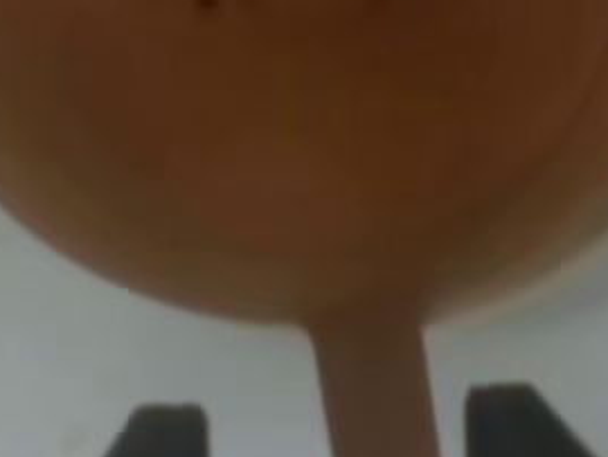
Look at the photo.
Taking depth into account, the point at column 111, row 408 and the point at column 557, row 426 are 10 centimeters apart.
Measured from the camera, the point at column 456, row 395 is 19 centimeters away.
Looking at the point at column 248, row 363 and the point at column 557, row 426, the one further back is the point at column 248, row 363.
From the viewpoint of this photo, the point at column 320, row 88 is 17 centimeters away.
The depth of the point at column 111, row 408 is 20 centimeters.
